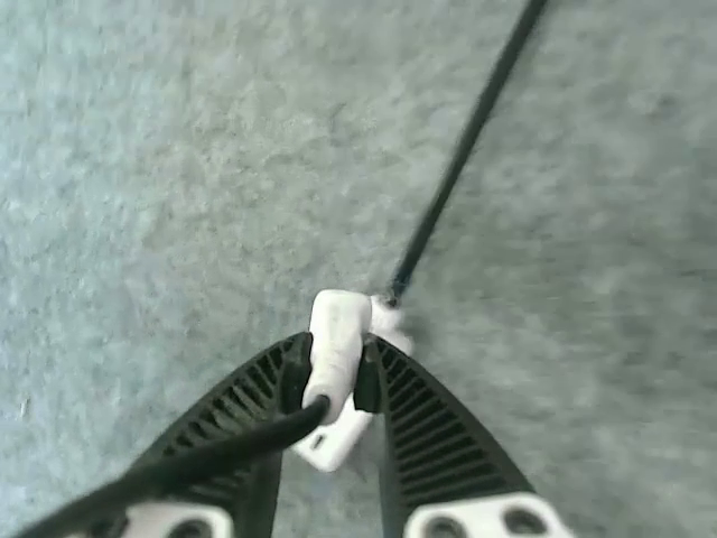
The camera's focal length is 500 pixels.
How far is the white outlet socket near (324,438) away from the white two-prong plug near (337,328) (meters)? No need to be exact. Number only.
0.06

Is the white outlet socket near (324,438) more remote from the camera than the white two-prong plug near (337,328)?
yes

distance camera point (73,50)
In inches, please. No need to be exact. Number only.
10

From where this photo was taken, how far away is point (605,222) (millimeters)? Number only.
157

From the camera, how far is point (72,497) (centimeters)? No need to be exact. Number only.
23

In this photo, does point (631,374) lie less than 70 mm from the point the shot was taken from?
no

